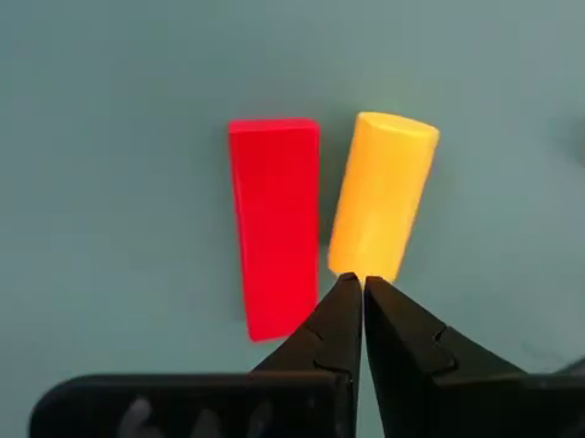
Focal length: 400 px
Looking at this photo, what's the depth of the point at (x=128, y=112)? Report lengths in millimeters.
131 millimetres
Is the gap between the camera and the point at (x=174, y=360) smaller than 100 millimetres? Answer yes or no.
no
What's the distance to the point at (x=166, y=59) from the camera position? Report lengths in millimeters.
126 millimetres
The point at (x=519, y=113) farther than the point at (x=21, y=196) by? Report lengths in millimeters.
26 millimetres
